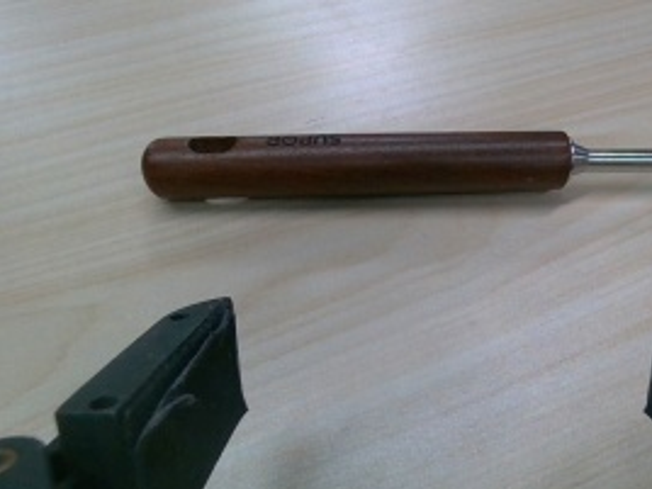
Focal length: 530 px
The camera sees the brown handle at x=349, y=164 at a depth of 15.5 cm.
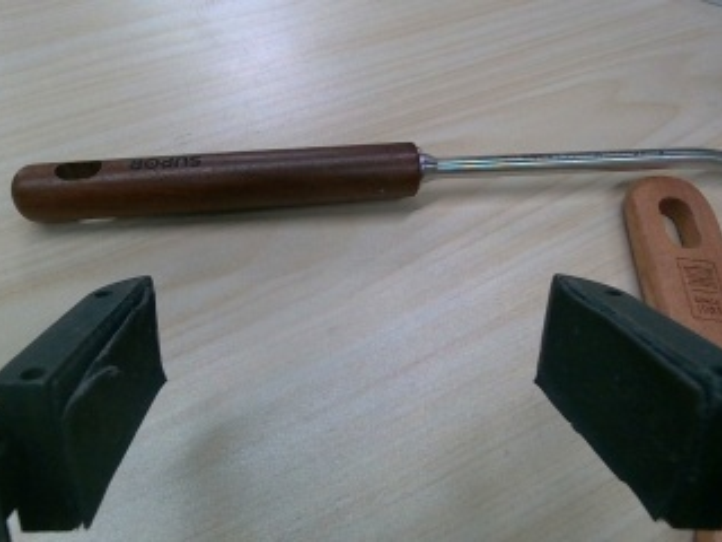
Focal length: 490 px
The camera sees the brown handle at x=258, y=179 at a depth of 15.2 cm.
